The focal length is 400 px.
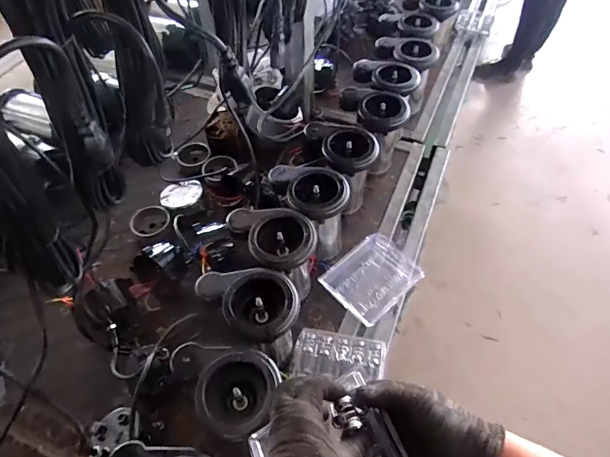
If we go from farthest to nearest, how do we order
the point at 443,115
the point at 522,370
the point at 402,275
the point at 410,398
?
1. the point at 522,370
2. the point at 443,115
3. the point at 402,275
4. the point at 410,398

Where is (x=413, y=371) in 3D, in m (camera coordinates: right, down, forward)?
(0.446, 0.589, 1.658)

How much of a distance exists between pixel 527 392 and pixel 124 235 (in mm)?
1563

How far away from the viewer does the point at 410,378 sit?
164.5 cm

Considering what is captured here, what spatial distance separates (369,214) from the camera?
39.13 inches

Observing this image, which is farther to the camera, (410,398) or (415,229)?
(415,229)

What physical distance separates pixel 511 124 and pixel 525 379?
1530mm

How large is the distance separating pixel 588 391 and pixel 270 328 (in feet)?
4.853

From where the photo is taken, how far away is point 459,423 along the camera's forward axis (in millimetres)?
405

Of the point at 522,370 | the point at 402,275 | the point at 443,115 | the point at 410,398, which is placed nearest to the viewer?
the point at 410,398

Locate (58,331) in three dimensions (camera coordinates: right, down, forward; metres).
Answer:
(-0.455, 0.191, 0.749)

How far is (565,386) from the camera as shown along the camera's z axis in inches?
60.00

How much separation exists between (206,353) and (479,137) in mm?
2462

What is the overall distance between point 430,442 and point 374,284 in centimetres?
46.0

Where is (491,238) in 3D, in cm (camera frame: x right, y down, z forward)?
(90.5, 4.7, 195.4)

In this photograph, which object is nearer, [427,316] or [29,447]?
[29,447]

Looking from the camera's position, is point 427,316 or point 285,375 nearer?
point 285,375

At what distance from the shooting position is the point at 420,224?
0.953m

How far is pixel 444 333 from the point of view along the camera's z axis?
5.573 feet

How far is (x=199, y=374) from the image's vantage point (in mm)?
573

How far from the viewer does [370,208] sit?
100.2cm

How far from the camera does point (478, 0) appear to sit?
1745mm

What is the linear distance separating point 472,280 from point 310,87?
1.127 m
